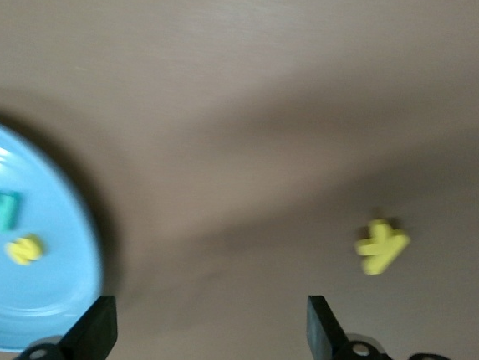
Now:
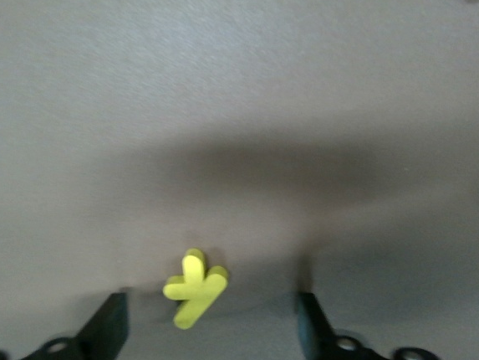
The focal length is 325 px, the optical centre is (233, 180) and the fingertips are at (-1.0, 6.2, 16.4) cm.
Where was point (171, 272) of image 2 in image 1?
[359, 237]
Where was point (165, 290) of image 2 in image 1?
[355, 250]
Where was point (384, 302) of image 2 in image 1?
out of view
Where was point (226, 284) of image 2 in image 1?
[409, 241]
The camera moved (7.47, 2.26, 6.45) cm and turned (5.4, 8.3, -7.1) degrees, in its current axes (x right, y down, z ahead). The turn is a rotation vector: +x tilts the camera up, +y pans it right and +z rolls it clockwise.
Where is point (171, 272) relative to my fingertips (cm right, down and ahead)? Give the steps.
Same point in image 1: (359, 237)
Lens distortion: small
With the camera's turn undone = (359, 237) rotated by (-5.4, -8.3, 7.1) degrees = (300, 278)
Disparity in x = 300 - 171 = 129 px
Pixels from centre = 300 - 233 = 67 px
Depth = (focal length * move right - pixels from centre * move ahead) / disparity = (325 * 7.47 - 67 * 6.45) / 129 = (2427.75 - 432.15) / 129 = 1995.6 / 129 = 15.5 cm
Right of the camera = (x - centre x) * depth / focal length = (171 - 233) * 15.5 / 325 = -3.0 cm
Down from the camera = (y - centre y) * depth / focal length = (272 - 180) * 15.5 / 325 = 4.4 cm
From the fingertips = (right, down, depth) - fingertips = (-3.0, 4.4, 15.5) - (-1.0, 6.2, 16.4) = (-2.0, -1.8, -0.9) cm
If I closed now, would that point be between the fingertips? no
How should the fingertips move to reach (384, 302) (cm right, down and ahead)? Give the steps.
Same point in image 1: out of view, so can't triangulate
Depth ~ 14.9 cm
Right of the camera = (x - centre x) * depth / focal length = (384 - 233) * 14.9 / 325 = 6.9 cm
Down from the camera = (y - centre y) * depth / focal length = (302 - 180) * 14.9 / 325 = 5.6 cm
From the fingertips = (right, down, depth) - fingertips = (6.9, 5.6, 14.9) - (-1.0, 6.2, 16.4) = (7.9, -0.6, -1.5) cm
If I closed now, would that point be between the fingertips? no
